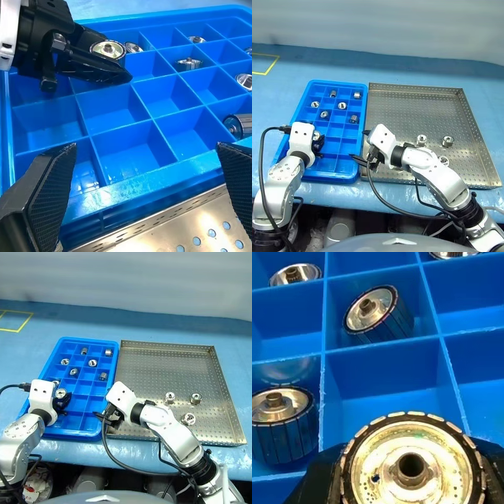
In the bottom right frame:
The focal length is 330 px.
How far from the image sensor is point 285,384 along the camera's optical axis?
14.4 centimetres

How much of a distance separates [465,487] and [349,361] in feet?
0.249

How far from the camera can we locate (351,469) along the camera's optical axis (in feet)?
0.287

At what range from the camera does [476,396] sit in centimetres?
15.1

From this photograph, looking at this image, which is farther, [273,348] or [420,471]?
[273,348]

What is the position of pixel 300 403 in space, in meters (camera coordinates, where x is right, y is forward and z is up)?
(-0.031, 0.133, -0.011)

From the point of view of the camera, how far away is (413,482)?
84 millimetres

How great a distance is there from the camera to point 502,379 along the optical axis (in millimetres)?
155

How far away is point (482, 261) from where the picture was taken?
170 millimetres

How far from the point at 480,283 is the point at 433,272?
0.089ft

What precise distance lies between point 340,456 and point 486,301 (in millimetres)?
135

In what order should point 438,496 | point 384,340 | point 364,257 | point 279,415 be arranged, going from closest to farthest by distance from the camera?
point 438,496
point 279,415
point 384,340
point 364,257

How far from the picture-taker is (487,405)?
0.483 ft

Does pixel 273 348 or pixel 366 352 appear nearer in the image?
pixel 366 352

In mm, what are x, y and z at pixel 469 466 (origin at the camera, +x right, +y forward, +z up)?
(25, 85, -24)

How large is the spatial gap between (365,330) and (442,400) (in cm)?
5.0

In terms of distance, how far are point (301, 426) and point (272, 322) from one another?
0.267 feet

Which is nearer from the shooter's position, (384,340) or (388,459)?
(388,459)

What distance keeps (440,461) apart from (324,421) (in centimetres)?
4.6

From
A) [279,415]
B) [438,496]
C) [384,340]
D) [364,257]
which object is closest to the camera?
[438,496]

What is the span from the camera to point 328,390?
0.132 meters

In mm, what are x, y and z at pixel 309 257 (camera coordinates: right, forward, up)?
(-41, 204, 73)

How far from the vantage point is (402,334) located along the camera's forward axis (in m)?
0.163
